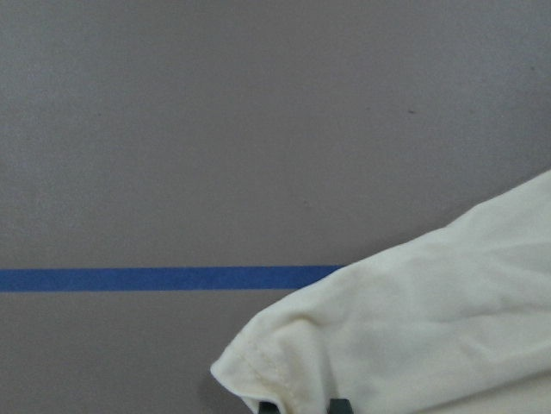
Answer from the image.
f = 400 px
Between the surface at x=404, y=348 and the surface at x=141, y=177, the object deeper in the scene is the surface at x=141, y=177.
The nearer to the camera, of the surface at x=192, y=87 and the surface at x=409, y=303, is the surface at x=409, y=303.
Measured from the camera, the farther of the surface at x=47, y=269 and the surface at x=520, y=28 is the surface at x=520, y=28.
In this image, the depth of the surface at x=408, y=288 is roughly 16.1 centimeters.
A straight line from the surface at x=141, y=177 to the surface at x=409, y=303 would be 13.2 centimeters long.
